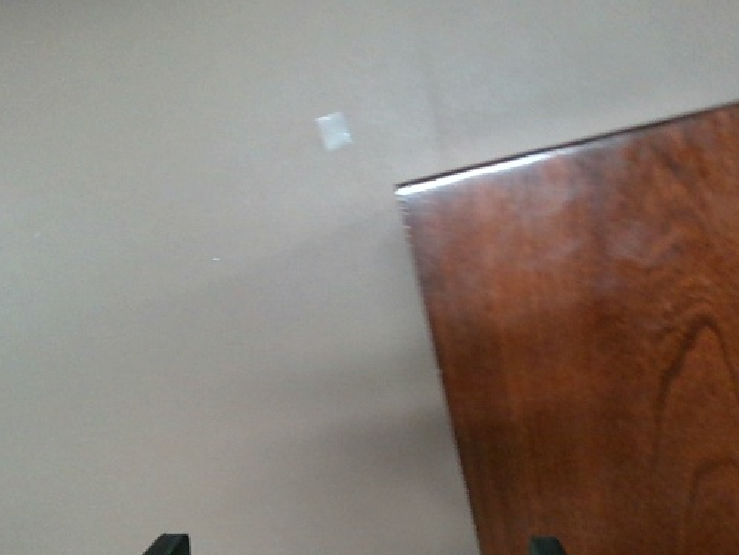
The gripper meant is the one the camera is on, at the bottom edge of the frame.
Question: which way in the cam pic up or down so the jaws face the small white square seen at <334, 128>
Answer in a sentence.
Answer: Move the hand up.

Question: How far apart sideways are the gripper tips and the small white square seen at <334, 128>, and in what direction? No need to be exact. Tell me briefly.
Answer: Estimate: 5 cm to the left.

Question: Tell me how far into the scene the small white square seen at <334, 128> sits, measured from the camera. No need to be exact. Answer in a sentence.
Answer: It's about 52 cm away.

